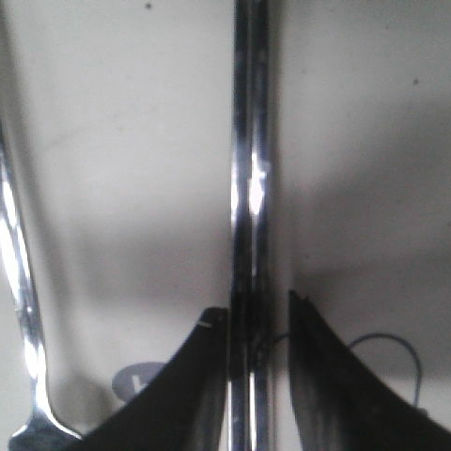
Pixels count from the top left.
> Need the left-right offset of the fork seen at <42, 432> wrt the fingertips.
Left 60 millimeters.
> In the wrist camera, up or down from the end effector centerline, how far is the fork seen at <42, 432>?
Down 29 millimeters.
